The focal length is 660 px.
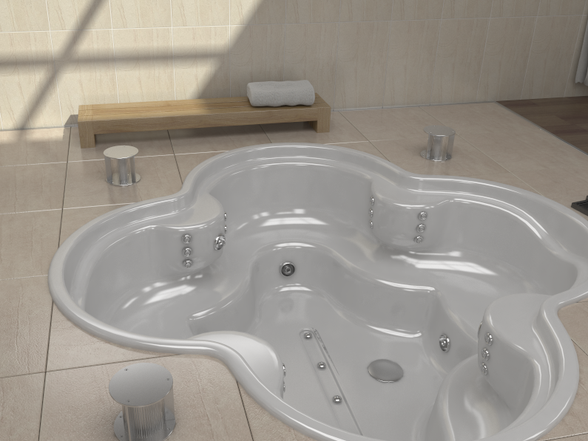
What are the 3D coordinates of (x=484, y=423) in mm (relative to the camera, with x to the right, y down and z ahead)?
(620, 665, 2179)

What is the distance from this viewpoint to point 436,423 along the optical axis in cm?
227

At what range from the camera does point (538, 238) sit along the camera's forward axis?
2779 mm

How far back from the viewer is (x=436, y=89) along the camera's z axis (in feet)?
12.9

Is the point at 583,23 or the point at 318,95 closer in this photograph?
the point at 318,95

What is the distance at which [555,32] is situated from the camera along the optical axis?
13.0ft

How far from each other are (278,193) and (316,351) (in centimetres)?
84

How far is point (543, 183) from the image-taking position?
9.79 feet

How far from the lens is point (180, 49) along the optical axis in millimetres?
3428

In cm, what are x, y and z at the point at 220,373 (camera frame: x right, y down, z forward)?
(-20, 42, 177)

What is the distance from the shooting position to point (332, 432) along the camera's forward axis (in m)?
1.58

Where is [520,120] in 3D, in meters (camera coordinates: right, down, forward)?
(1.27, -0.56, 3.76)

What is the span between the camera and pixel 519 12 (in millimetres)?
3841

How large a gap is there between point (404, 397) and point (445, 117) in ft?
5.78

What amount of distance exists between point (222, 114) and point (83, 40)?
806 mm

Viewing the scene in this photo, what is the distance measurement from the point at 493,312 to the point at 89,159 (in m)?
1.93

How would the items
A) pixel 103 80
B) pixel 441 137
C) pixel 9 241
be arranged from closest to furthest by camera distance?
1. pixel 9 241
2. pixel 441 137
3. pixel 103 80

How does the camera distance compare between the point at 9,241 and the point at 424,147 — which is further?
the point at 424,147

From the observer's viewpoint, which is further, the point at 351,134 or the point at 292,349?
the point at 351,134

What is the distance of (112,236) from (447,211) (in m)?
1.45

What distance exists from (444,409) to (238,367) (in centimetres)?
86

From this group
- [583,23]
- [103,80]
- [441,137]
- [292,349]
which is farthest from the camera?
[583,23]

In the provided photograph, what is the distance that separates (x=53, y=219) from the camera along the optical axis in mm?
2515
